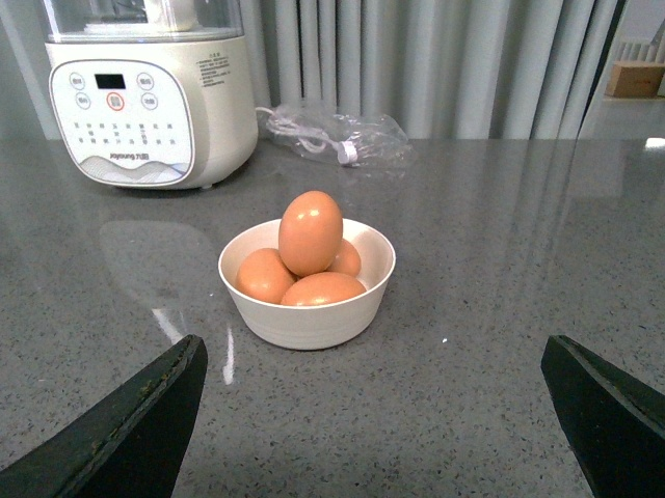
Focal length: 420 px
does the gripper's pointing line pass within 30 mm of the smooth orange-brown egg at x=310, y=225
Answer yes or no.
No
Which way is the white bowl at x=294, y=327 from the gripper, left or right?
left
fingertips to the smooth orange-brown egg at x=310, y=225, forward component along the approach axis only (mm)?
157
How far forward, along the gripper's axis, is the white bowl from the tips of the jaws (mm)?
114
